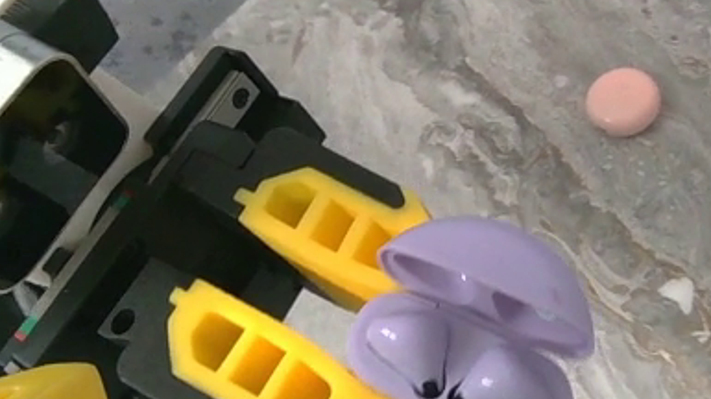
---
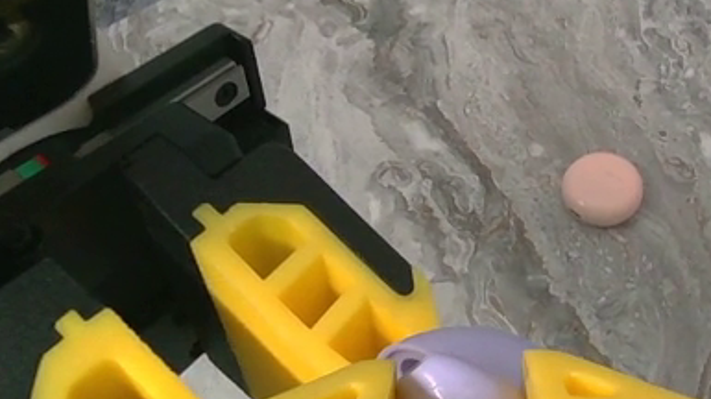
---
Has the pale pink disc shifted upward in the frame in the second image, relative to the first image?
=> no
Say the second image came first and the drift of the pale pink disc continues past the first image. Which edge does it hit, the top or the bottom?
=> the top
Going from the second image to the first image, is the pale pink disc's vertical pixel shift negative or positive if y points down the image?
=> negative
